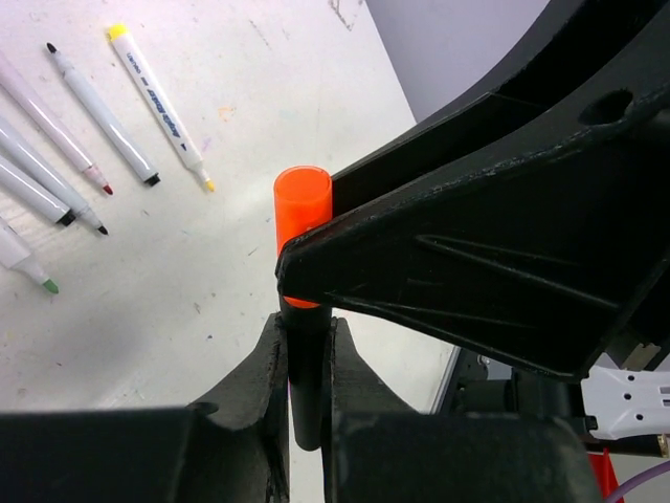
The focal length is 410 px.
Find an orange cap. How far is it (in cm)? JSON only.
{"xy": [304, 189], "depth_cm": 10.7}
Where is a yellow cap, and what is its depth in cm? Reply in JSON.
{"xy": [117, 30], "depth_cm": 24.4}
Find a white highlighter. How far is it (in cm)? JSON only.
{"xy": [133, 60], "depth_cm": 24.8}
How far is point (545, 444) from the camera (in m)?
0.03
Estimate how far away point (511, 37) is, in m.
0.54
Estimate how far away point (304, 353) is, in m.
0.13
